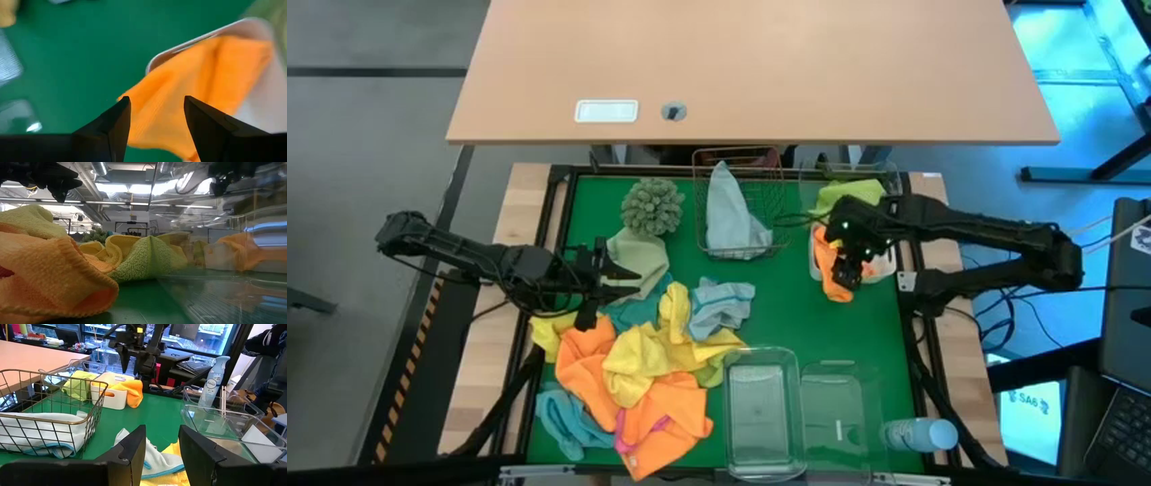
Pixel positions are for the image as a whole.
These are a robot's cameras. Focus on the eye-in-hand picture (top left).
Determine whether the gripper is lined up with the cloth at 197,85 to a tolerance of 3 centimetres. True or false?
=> false
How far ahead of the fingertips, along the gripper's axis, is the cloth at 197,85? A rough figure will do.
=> 0.06 metres
